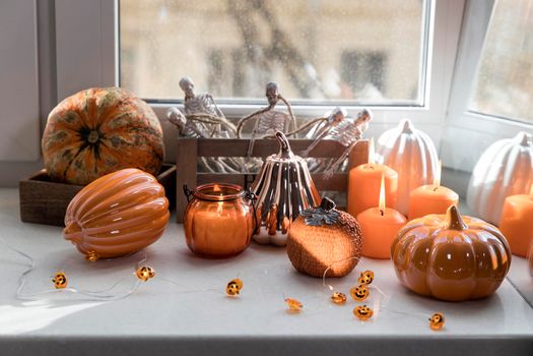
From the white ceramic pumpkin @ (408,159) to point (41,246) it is 0.60 m.
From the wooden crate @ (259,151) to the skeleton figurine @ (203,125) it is 0.14 m.
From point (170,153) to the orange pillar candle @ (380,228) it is 0.49 m.
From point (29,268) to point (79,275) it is 0.08 m.
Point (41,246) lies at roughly 1.59 m from the camera.
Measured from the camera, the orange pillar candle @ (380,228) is 1.56 m away.
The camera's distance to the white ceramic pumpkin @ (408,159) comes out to 1.72 m.
